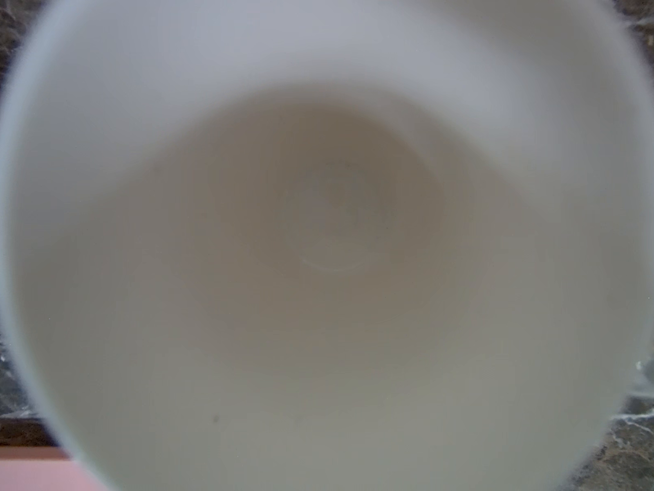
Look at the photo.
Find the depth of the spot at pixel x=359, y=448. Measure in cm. 6.5
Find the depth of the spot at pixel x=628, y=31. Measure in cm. 13.5
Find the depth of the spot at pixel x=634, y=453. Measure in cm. 18.8
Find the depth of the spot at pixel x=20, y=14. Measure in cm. 13.4
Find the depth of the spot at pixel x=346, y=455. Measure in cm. 6.3
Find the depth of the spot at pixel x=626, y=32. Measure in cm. 13.5
